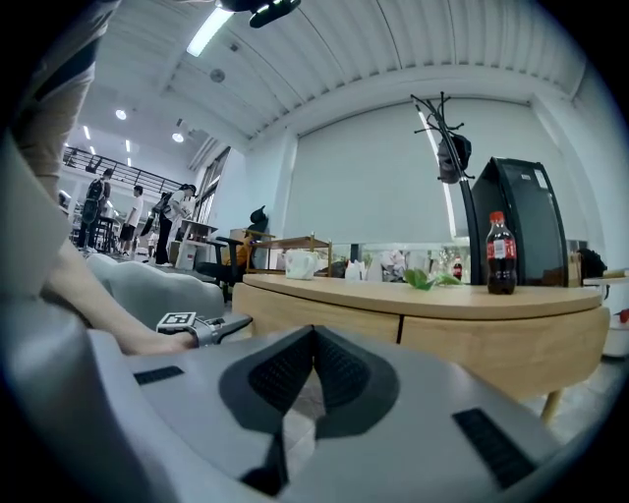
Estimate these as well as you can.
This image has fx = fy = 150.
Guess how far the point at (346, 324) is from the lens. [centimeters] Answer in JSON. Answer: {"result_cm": 20.3}
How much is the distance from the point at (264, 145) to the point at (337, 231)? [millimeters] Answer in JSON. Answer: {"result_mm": 2230}
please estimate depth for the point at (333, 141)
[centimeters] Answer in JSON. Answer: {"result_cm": 171.0}
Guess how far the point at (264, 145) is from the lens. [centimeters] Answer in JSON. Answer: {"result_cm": 227.7}
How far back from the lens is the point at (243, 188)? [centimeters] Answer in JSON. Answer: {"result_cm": 235.4}
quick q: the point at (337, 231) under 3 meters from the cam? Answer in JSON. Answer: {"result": true}
